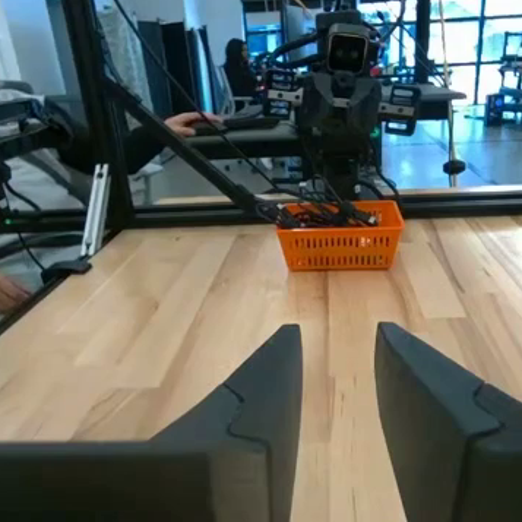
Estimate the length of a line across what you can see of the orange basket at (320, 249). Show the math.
Physical span: about 14.0 cm
Edges: (280, 240), (401, 233)
Apparent span = sqrt((401 - 280)^2 + (240 - 233)^2) = 121 px
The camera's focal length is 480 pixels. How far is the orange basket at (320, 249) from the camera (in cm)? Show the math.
Distance = focal length * physical span / apparent span = 480 * 14.0 / 121 = 55.5 cm
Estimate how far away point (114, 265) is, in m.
0.631
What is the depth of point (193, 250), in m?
0.666
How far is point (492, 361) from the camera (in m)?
0.392
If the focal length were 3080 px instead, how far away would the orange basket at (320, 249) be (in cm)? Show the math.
Distance = focal length * physical span / apparent span = 3080 * 14.0 / 121 = 356.4 cm
